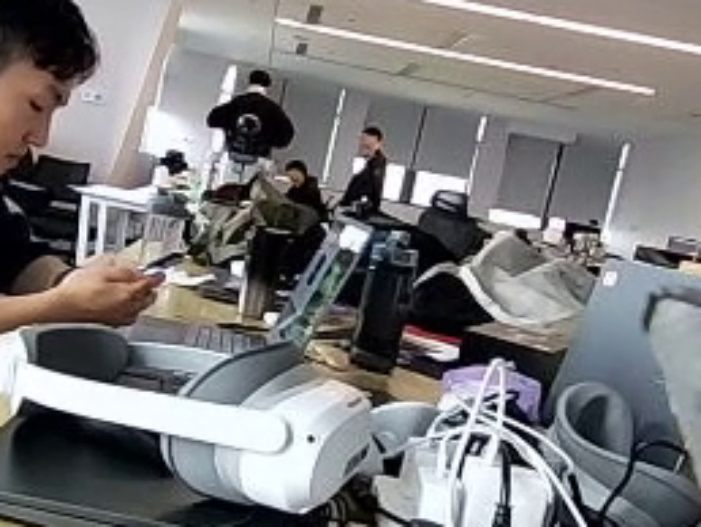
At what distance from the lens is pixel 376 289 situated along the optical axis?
1312mm

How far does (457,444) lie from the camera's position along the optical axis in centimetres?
63.0

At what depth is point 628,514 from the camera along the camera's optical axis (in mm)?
747

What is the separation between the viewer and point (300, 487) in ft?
1.745

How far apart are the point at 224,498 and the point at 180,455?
0.144 ft

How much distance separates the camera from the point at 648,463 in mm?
827

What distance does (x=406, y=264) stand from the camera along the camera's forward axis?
4.279ft

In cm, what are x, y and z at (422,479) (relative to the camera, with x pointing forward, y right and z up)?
(60.7, 5.1, -15.8)

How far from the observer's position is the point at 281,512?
0.547 meters

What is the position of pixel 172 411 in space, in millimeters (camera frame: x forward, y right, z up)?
(535, -119, -98)

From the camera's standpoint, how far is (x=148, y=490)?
56.3 cm

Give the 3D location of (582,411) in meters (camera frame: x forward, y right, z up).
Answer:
(0.853, 0.229, -0.148)

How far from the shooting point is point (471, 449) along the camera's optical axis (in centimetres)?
62.4
